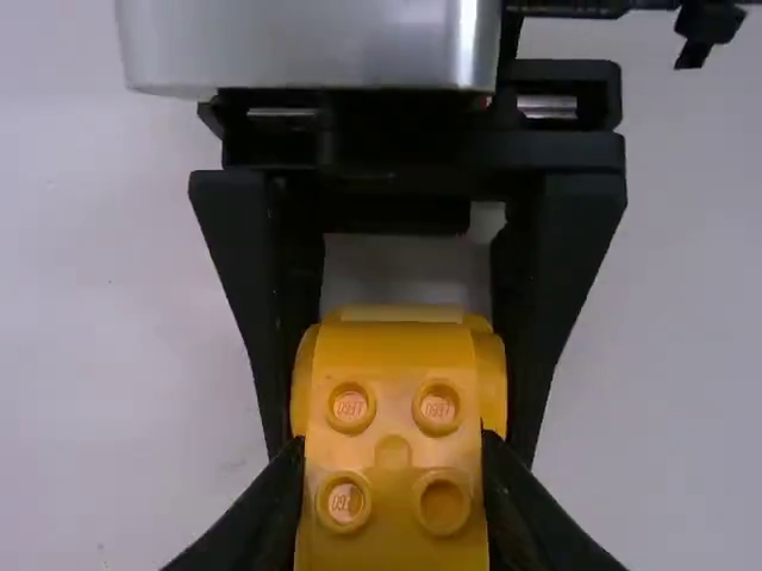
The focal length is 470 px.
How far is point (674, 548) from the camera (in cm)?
12.3
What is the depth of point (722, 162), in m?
0.178
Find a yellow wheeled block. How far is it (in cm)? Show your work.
Position in the image: (398, 386)
Endpoints: (306, 438), (480, 438)
Apparent span = 480 - 306 = 174 px
Physical span ≈ 3.1 cm
Depth = focal length · physical span / apparent span = 470 · 3.1 / 174 = 8.4 cm
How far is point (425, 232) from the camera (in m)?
0.157
